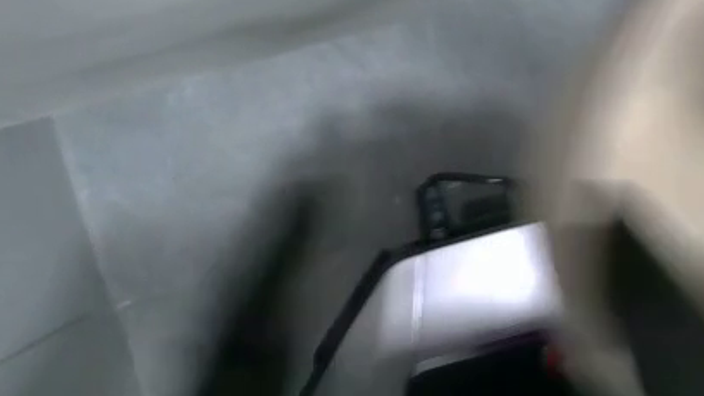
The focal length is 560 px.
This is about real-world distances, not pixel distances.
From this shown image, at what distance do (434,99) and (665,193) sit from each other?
1.477 ft

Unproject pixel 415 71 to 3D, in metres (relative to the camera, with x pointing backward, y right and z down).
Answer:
(-0.613, 0.071, -0.138)

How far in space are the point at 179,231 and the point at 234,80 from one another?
0.182 metres

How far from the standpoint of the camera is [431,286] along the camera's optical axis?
43.7 cm

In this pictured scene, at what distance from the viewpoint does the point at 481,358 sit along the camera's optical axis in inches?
17.67

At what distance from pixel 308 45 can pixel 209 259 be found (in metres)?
0.266

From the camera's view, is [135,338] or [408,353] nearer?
[408,353]

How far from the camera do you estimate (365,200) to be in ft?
2.111

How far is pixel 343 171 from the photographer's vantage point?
2.095ft

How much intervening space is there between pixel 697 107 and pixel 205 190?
0.545m

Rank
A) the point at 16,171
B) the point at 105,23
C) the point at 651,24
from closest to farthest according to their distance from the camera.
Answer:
1. the point at 651,24
2. the point at 105,23
3. the point at 16,171

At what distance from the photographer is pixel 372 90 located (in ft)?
2.033

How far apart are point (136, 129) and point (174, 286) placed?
0.181 meters

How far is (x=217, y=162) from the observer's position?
2.100 feet

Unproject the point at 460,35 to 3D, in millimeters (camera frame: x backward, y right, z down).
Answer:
(-602, 119, -176)

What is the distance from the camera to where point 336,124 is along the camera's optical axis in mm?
629

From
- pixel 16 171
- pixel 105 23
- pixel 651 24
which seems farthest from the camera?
pixel 16 171

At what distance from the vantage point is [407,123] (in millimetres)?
626

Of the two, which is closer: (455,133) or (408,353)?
(408,353)

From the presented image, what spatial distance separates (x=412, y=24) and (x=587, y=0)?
190 mm

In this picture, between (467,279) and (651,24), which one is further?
(467,279)

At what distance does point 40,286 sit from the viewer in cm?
56.8

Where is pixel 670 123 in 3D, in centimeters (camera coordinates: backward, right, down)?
(-17.8, 10.7, -2.5)
